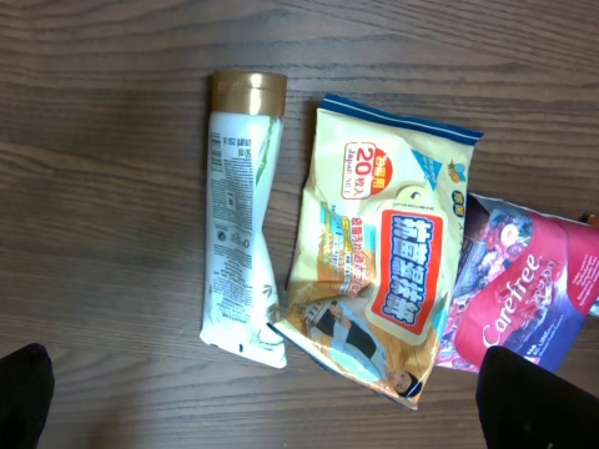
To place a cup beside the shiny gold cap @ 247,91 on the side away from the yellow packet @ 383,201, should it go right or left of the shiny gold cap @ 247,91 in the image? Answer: left
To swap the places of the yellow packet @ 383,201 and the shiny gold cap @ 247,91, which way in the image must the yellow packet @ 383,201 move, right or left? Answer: left
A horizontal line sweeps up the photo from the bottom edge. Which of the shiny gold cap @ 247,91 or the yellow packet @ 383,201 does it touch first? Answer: the yellow packet
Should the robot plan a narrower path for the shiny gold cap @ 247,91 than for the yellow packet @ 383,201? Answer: yes
